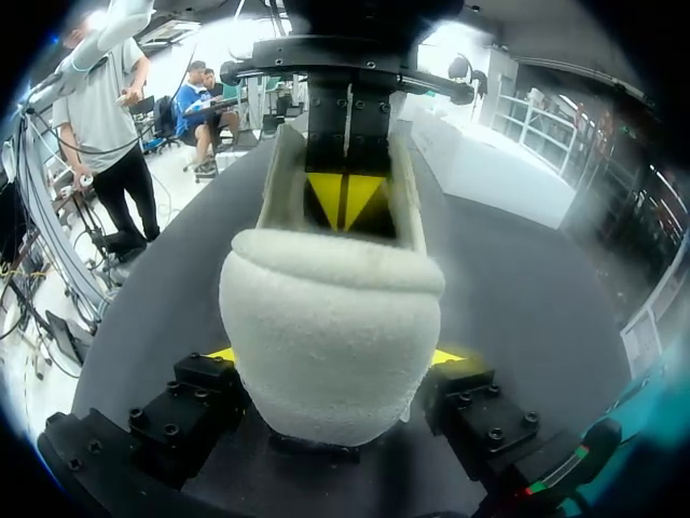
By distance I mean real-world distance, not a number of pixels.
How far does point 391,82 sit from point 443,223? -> Approx. 20.0 centimetres.
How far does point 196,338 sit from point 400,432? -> Approx. 15.0 centimetres.
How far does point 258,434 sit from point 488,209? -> Approx. 39.9 centimetres.
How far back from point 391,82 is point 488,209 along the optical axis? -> Approx. 21.3 centimetres.
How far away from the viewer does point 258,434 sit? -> Approx. 9.7 centimetres.
